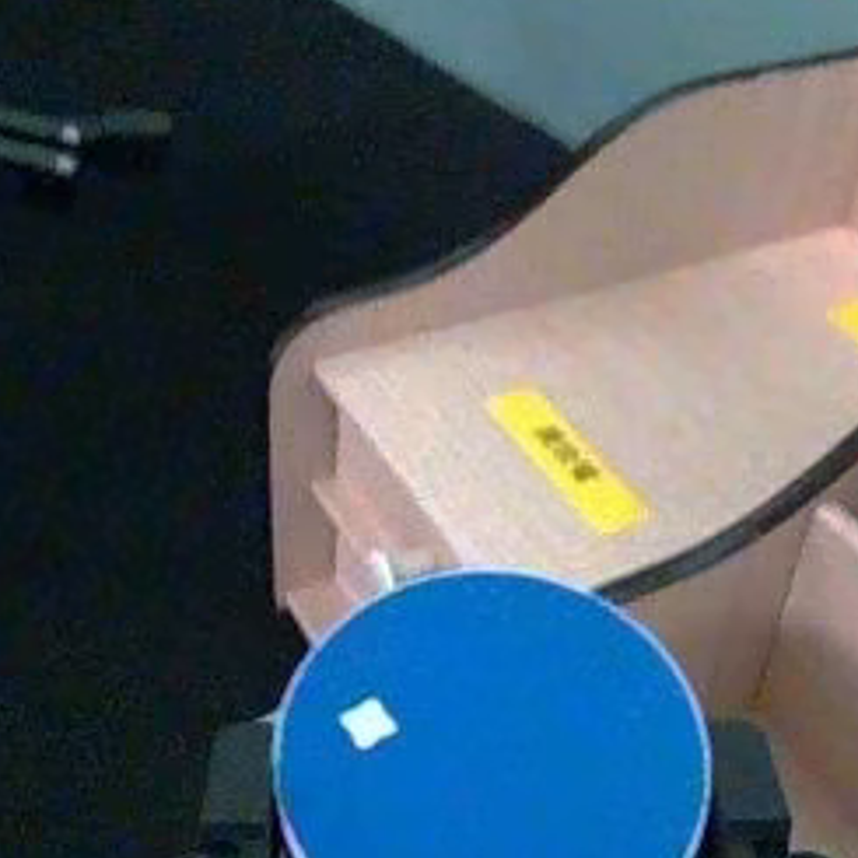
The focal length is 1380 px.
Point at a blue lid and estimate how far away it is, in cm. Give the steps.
Pixel: (492, 740)
Endpoints: (278, 768), (709, 768)
Apparent size = 709 - 278 = 431 px
Actual size ~ 4.6 cm
Depth = focal length * actual size / apparent size = 1380 * 4.6 / 431 = 14.7 cm
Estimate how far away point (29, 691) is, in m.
0.355
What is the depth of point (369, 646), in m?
0.155
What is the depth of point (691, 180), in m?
0.366
